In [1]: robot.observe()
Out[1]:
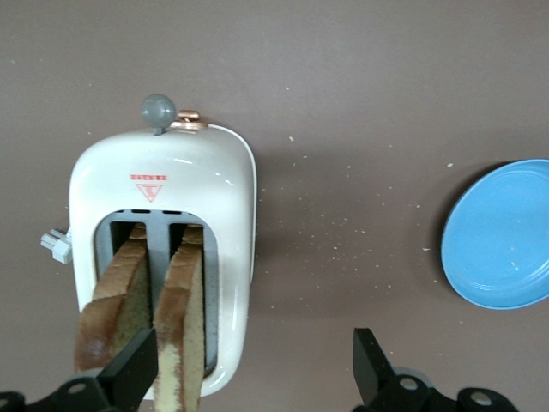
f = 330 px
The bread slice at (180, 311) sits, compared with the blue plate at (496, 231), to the left in the photo.
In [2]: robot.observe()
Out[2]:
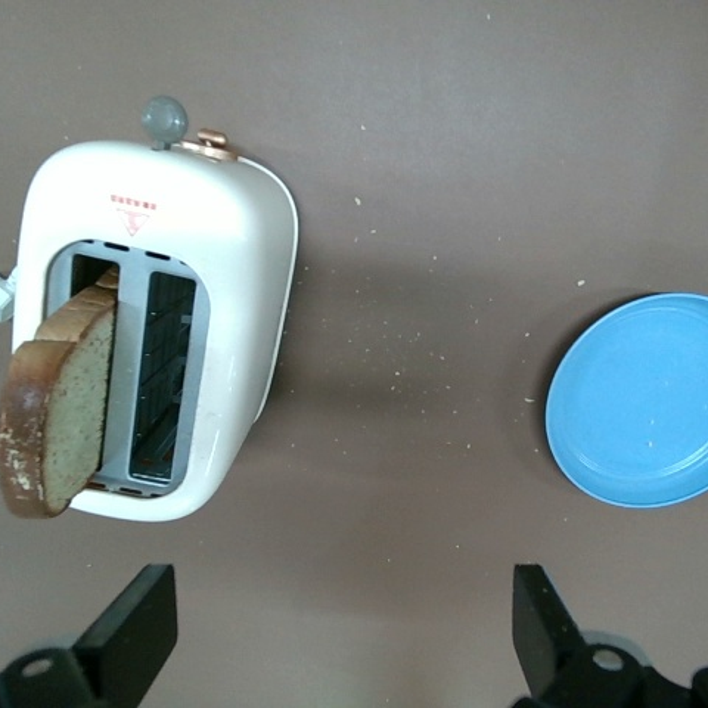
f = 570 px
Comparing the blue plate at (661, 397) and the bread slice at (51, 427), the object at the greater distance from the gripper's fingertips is the blue plate.
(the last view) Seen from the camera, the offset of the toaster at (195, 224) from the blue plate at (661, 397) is 14 in to the left, 4 in up and 8 in back.
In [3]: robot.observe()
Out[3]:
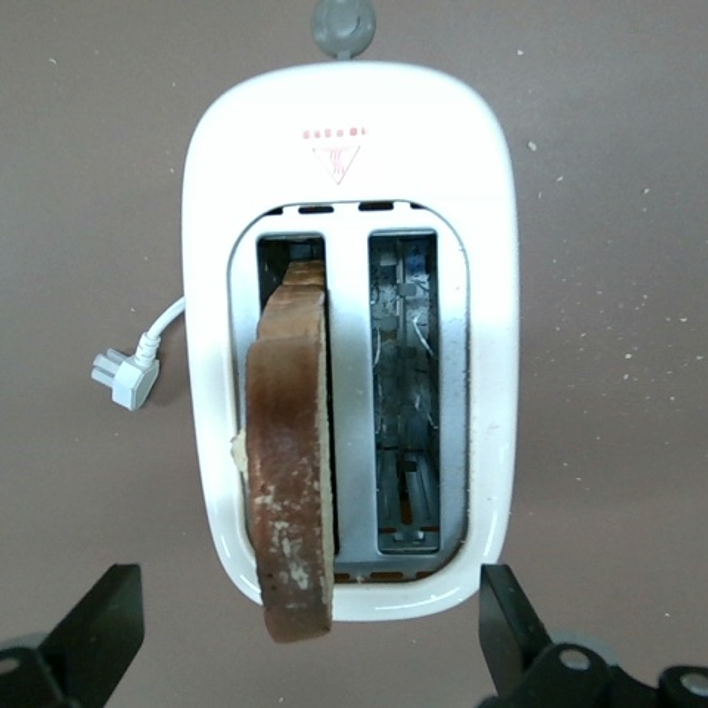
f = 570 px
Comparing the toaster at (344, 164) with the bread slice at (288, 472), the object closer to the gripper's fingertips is the bread slice.
